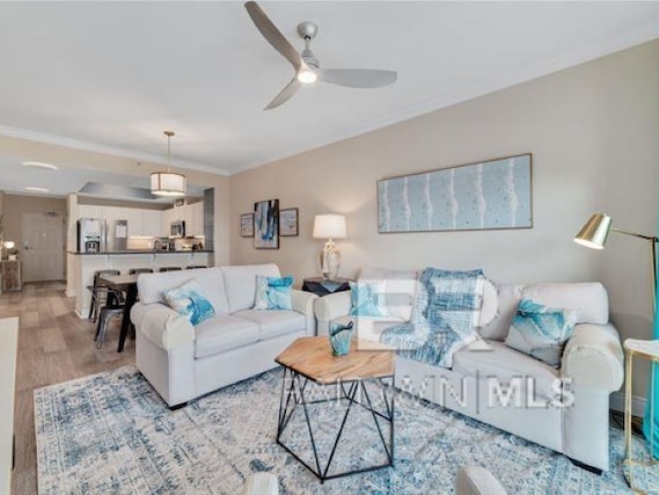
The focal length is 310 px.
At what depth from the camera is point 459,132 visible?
3078 mm

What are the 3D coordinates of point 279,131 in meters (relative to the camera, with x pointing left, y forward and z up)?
(0.66, 4.04, 1.50)

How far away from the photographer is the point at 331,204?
4.26 metres

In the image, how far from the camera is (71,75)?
2.57 m

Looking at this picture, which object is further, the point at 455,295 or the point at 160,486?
the point at 455,295

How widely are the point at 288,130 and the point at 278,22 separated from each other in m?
2.00

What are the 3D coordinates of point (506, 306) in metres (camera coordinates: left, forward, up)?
(-1.36, 2.51, -0.46)

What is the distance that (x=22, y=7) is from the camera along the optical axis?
6.03 ft

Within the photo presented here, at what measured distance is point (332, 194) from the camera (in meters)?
4.24

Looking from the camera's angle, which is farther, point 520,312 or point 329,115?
point 329,115

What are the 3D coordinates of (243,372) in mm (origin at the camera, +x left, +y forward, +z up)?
(747, 2679, -1079)

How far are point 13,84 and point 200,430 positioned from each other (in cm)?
338

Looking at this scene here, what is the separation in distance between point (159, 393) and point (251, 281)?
4.51 feet

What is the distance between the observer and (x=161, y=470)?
168 cm

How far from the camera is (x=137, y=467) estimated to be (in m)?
1.69

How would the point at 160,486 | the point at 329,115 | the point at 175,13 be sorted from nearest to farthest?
1. the point at 160,486
2. the point at 175,13
3. the point at 329,115

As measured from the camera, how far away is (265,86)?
285 centimetres

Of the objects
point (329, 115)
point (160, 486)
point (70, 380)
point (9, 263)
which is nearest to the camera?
point (160, 486)

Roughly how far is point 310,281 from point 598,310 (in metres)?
2.65

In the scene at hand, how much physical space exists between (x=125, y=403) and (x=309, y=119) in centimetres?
329

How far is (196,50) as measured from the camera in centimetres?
229

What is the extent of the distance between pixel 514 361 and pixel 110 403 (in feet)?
9.49

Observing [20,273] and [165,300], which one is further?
[20,273]
